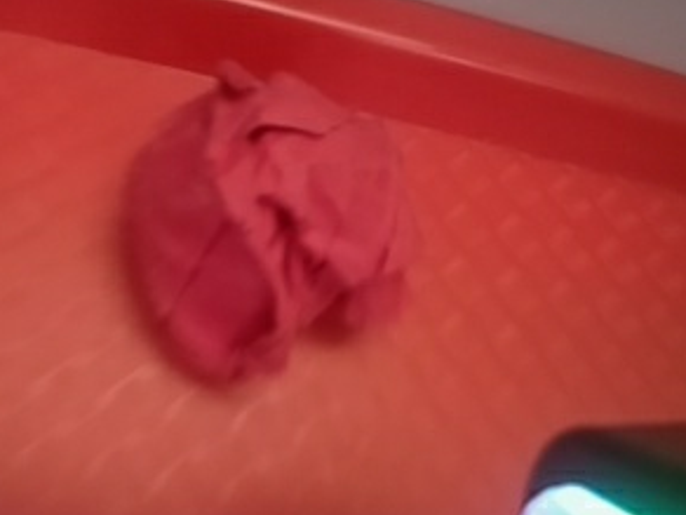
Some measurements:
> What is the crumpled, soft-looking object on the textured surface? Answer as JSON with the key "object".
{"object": "crumpled cloth"}
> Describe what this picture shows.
A crumpled pinkish-red item that looks like cloth lies on an orange-red textured surface with a raised rim, and part of a dark object with a bright glow shows in the bottom right corner.
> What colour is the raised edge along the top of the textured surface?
Red
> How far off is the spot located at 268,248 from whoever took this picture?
0.103 m
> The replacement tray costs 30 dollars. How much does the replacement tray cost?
The replacement tray costs 30 dollars.
